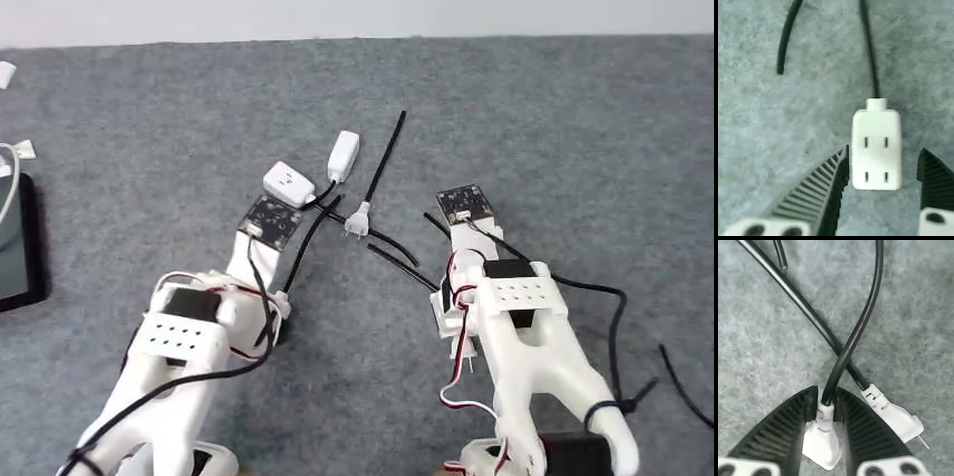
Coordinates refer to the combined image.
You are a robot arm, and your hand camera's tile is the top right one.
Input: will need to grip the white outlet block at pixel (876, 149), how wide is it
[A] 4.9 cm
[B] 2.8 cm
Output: B
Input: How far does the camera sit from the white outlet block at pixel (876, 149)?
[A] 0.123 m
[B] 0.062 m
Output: A
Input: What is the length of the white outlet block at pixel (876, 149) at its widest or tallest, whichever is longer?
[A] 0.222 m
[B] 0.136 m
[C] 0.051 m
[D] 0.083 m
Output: C
